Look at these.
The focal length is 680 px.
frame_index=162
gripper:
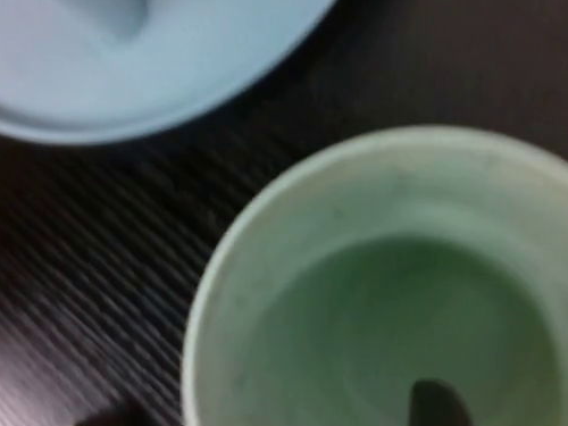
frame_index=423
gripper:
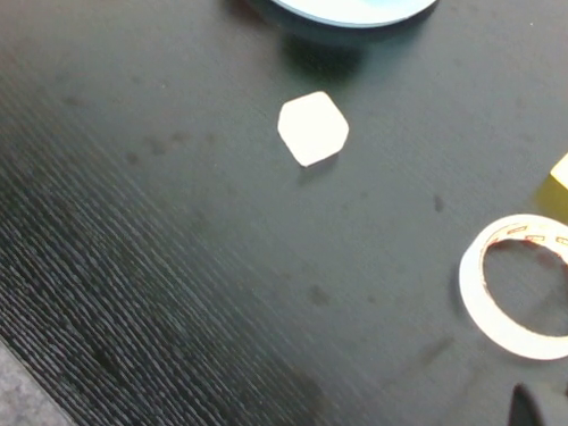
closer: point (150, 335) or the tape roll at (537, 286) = point (150, 335)
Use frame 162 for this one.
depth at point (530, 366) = 15.8 centimetres
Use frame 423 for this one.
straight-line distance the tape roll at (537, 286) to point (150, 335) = 25.0 centimetres
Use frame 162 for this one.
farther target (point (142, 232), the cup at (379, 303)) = point (142, 232)
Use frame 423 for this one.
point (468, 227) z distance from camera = 46.1 centimetres
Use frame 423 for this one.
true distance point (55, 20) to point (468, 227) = 31.8 centimetres
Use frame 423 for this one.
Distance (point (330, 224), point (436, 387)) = 12.1 centimetres
